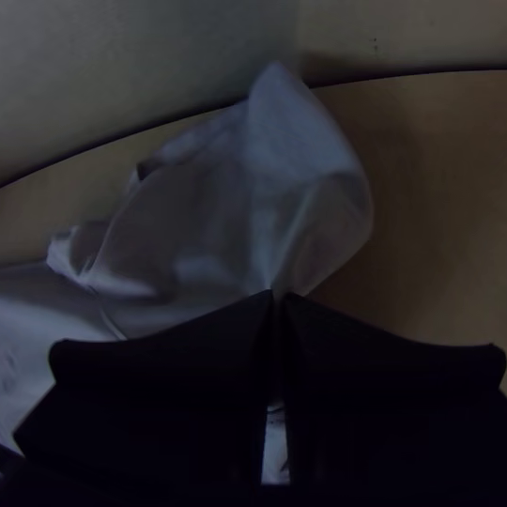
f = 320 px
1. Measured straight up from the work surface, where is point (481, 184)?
0.0 centimeters.
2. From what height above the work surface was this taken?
16.5 centimeters.
